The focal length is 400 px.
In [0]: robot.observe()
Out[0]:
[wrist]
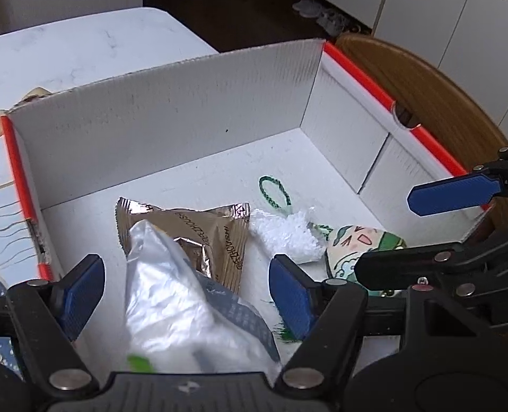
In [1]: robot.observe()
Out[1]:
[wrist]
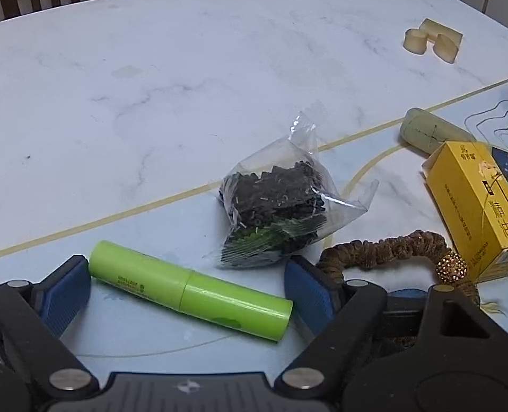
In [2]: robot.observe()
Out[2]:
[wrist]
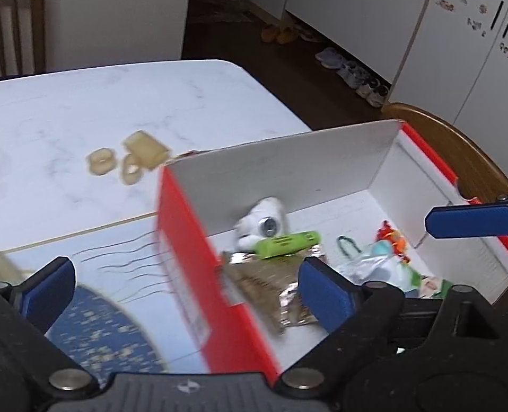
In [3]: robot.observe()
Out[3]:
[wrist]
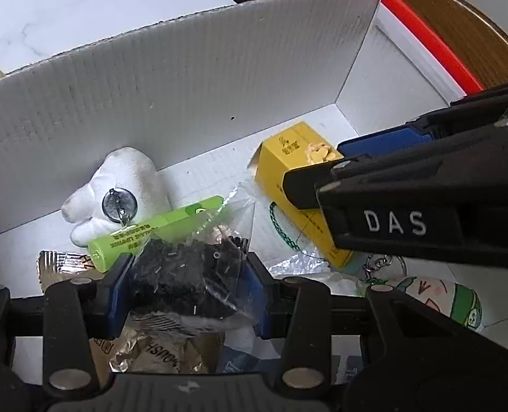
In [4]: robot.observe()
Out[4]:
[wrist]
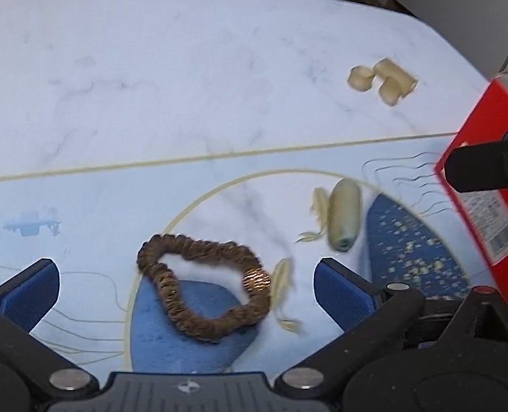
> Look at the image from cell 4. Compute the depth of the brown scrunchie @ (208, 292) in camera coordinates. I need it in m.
0.221 metres
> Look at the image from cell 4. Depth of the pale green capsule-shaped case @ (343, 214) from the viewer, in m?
0.257 metres
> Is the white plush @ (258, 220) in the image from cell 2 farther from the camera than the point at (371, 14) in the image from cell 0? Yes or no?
No
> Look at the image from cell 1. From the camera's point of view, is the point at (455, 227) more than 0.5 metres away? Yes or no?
No
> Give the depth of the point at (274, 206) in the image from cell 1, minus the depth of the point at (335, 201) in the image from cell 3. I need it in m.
0.046 metres
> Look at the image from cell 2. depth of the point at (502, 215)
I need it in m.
0.184 metres
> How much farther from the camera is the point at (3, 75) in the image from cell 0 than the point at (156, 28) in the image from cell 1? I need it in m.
0.072 metres
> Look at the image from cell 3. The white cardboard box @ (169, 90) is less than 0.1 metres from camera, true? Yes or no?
No
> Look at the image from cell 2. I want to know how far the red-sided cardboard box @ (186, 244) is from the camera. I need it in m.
0.274 metres
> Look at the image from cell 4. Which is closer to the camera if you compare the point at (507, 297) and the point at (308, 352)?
The point at (308, 352)
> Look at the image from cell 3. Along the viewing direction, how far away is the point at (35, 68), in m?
0.130 metres
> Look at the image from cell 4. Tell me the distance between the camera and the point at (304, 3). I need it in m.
0.497 metres
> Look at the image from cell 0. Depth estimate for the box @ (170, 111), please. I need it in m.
0.301 metres
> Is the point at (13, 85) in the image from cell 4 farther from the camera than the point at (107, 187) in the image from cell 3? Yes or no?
Yes
